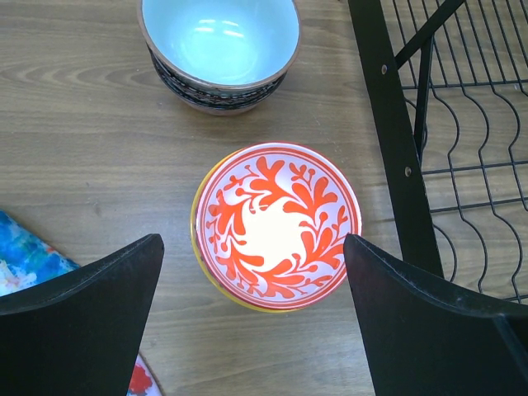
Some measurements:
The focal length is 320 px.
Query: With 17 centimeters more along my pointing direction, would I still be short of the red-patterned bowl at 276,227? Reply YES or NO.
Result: NO
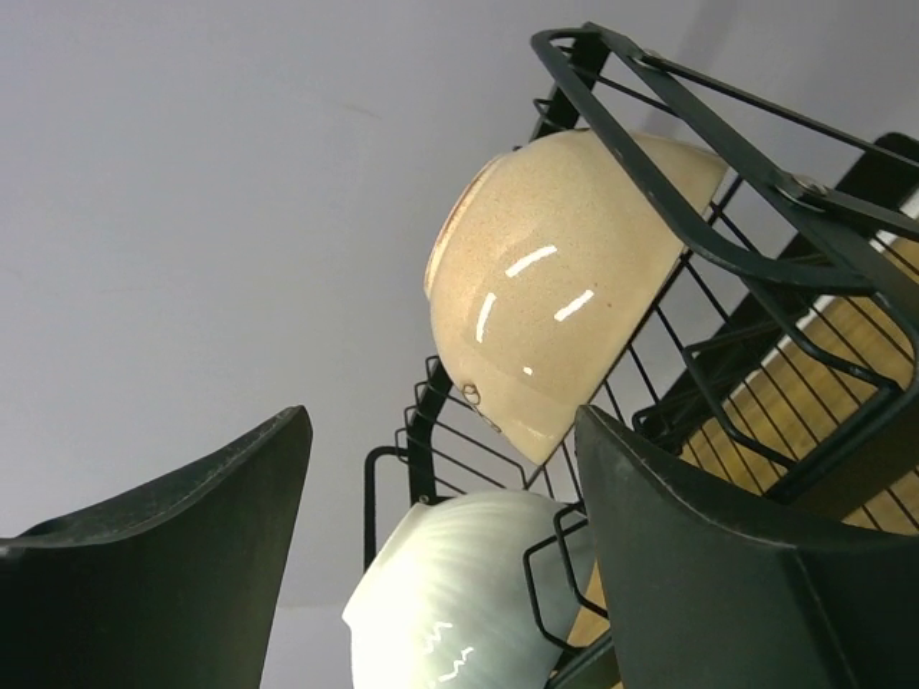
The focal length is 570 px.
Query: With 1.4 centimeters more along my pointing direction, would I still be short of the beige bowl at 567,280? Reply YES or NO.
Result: YES
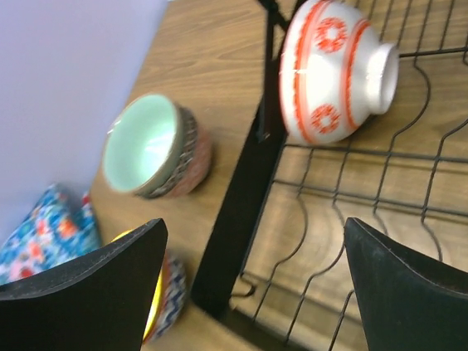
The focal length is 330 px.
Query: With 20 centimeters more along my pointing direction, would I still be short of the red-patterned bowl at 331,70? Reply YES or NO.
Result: NO
